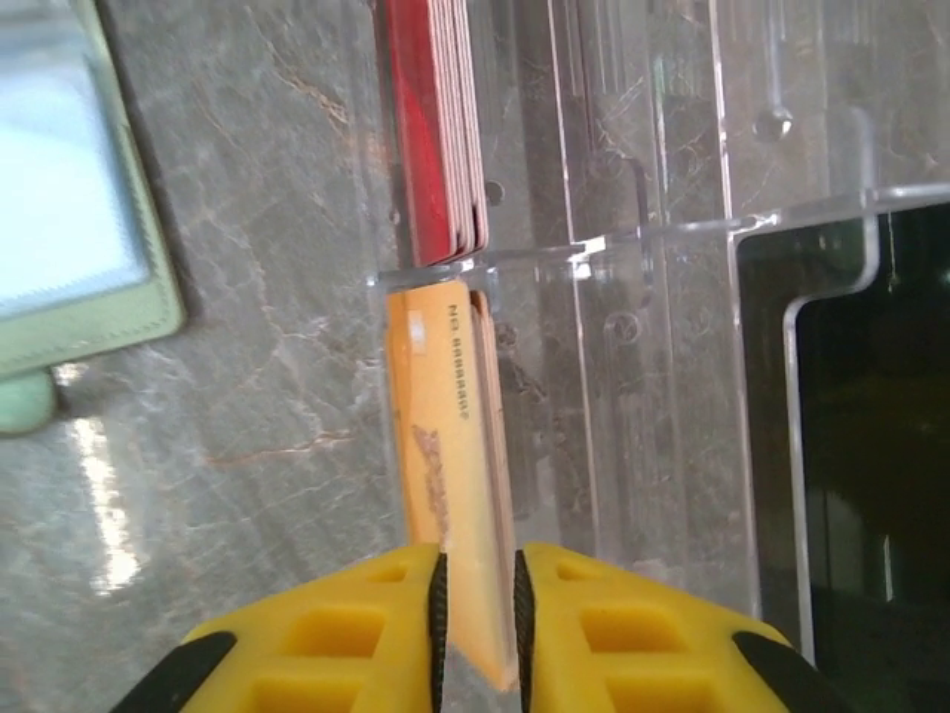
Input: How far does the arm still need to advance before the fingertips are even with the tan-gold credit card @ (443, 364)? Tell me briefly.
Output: To be level with the tan-gold credit card @ (443, 364), the gripper must still advance 0.047 meters.
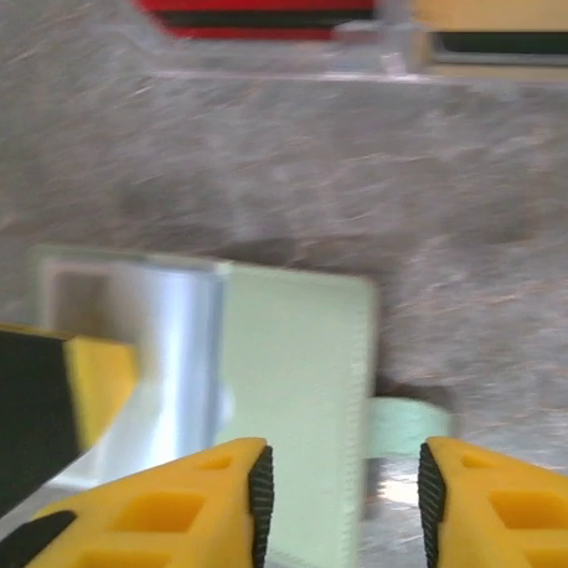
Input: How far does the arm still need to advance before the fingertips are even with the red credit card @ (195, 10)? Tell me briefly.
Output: To be level with the red credit card @ (195, 10), the gripper must still advance 0.116 meters.
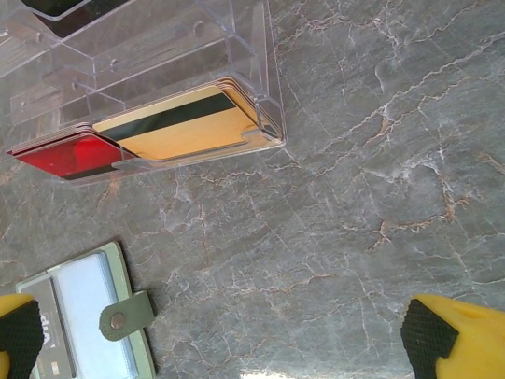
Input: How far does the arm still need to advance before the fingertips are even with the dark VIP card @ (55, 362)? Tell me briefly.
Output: To be level with the dark VIP card @ (55, 362), the gripper must still advance 0.142 meters.
